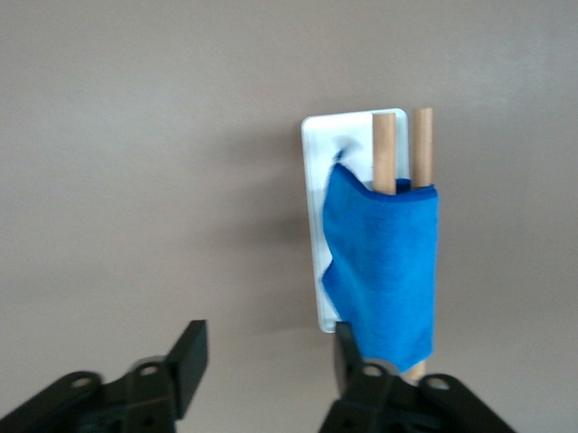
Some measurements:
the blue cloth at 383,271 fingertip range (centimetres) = 12.8
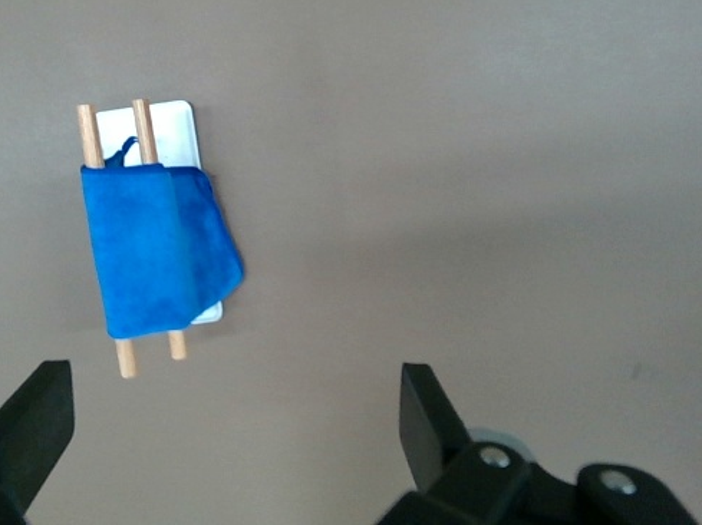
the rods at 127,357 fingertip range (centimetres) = 38.1
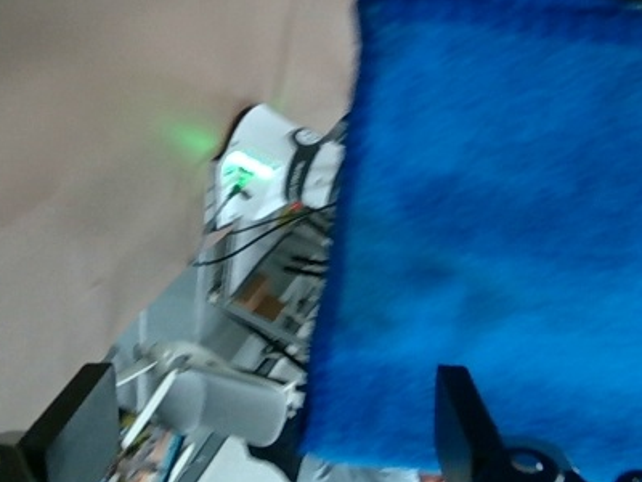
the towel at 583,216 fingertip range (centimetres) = 9.9
